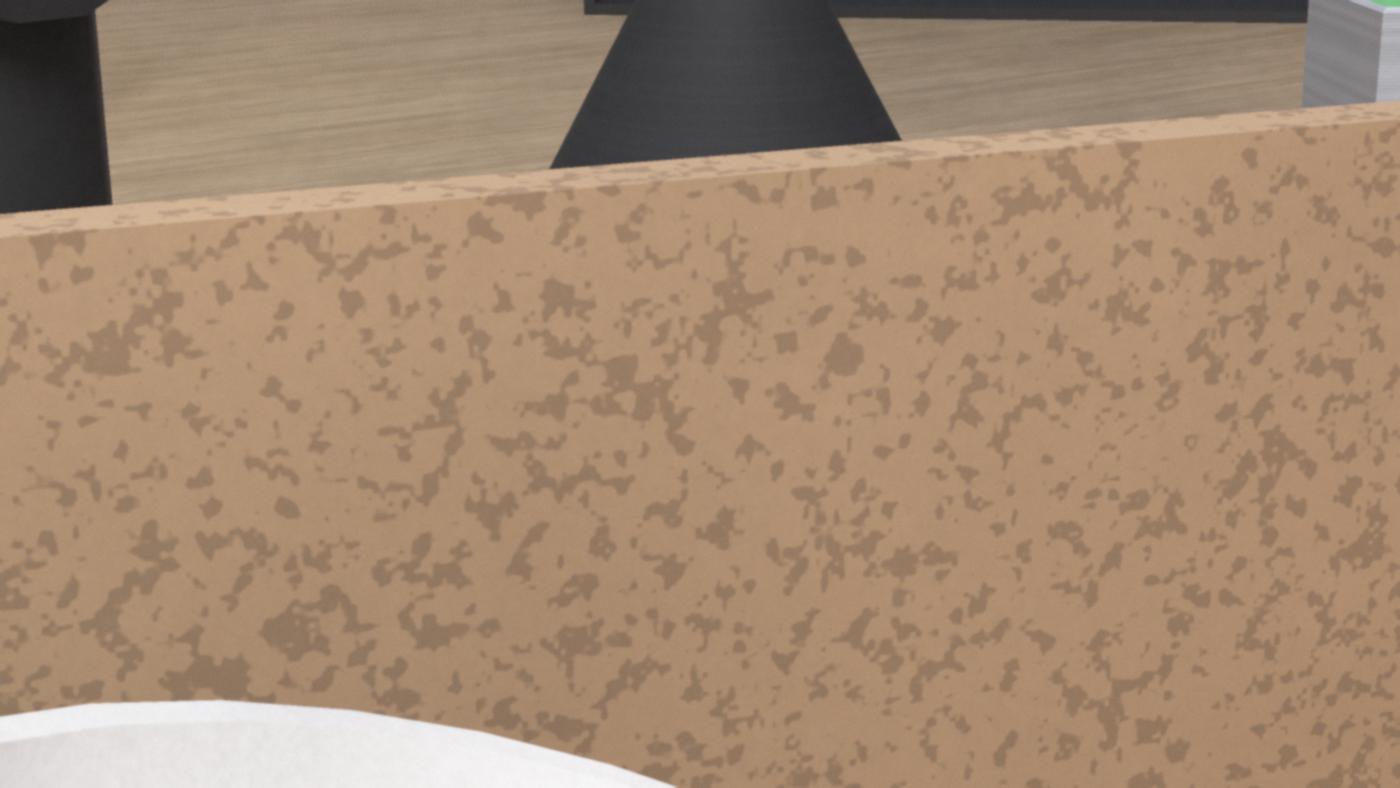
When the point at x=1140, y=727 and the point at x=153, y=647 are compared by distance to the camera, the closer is the point at x=153, y=647.
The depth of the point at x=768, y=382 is 0.238 meters.
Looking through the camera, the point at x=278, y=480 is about 0.222 meters away.
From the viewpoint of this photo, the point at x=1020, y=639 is 0.259 meters away.
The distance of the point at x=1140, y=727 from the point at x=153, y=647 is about 0.119 meters.
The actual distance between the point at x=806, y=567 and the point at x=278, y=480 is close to 0.060 meters.
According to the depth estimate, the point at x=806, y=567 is 0.246 meters from the camera.
